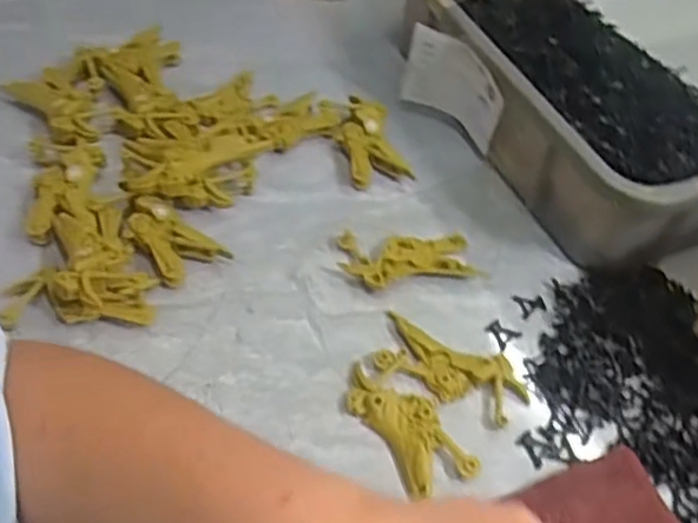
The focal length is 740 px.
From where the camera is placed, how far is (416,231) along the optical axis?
56.4 cm

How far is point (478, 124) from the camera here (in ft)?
1.989

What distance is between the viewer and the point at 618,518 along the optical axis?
1.381 feet

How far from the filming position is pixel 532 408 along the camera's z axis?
1.557 feet

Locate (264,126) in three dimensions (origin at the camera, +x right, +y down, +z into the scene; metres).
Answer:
(-0.070, -0.112, 0.614)

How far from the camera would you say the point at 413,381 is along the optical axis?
474 mm

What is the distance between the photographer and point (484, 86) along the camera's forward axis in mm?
586

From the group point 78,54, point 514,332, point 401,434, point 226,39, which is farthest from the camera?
point 226,39

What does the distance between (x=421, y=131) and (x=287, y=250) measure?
0.625 ft

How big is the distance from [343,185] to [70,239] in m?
0.214

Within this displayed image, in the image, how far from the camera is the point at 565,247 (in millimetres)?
571

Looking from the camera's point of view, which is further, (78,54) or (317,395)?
(78,54)

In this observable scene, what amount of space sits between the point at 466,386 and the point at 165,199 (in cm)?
25.3

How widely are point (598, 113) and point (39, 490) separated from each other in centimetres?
54.5

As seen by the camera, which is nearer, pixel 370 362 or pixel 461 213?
pixel 370 362

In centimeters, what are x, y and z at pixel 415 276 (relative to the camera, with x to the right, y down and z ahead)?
(4.8, 1.1, 53.1)

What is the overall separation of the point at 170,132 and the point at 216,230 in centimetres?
10.9

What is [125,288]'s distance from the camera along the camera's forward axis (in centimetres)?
48.3

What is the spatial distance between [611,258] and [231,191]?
0.952ft

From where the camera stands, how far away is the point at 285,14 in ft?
2.529

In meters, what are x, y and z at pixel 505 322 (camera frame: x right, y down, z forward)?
(0.110, 0.043, 0.520)

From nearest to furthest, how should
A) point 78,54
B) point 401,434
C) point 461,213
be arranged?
point 401,434 < point 461,213 < point 78,54

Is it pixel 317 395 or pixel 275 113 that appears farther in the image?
pixel 275 113
